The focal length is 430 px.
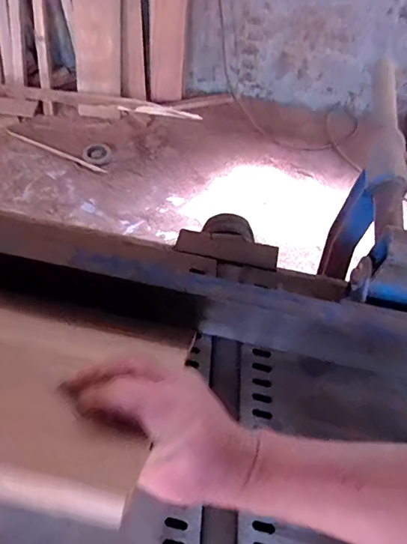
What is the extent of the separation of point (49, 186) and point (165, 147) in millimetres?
491

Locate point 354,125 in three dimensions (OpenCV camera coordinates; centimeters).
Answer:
(69.7, -67.6, 199.6)

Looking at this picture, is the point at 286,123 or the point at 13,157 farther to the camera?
the point at 286,123

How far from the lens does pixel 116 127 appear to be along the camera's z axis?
1798mm

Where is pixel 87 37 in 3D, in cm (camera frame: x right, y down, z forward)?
(-45.0, -91.0, 168.1)

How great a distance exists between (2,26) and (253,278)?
167.5cm

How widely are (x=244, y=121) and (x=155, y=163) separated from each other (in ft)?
1.302

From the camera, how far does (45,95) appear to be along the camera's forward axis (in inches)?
70.11

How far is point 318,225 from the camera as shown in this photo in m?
1.654

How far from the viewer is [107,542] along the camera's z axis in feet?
1.453

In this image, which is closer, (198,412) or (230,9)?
(198,412)

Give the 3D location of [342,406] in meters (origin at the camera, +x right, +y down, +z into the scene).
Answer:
(0.173, 0.167, 0.538)

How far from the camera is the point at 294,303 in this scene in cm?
49.6

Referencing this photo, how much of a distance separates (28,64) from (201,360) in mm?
1719

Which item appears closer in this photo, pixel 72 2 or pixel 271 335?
pixel 271 335

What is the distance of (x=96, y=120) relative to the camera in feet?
6.005

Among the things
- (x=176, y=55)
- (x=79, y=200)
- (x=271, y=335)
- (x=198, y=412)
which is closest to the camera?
(x=198, y=412)

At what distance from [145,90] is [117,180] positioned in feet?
1.635

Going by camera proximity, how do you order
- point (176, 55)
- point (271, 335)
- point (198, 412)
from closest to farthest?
point (198, 412) < point (271, 335) < point (176, 55)

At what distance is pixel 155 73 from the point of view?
6.032 feet

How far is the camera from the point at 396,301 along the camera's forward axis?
52.1 centimetres

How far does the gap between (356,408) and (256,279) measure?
0.208 meters

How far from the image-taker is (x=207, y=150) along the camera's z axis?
72.55 inches
